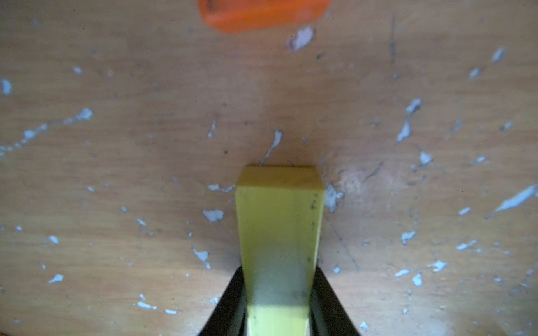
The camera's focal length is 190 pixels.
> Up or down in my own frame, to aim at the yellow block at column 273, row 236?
Up, in the camera frame.
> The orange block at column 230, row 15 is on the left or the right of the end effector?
Easy: left.
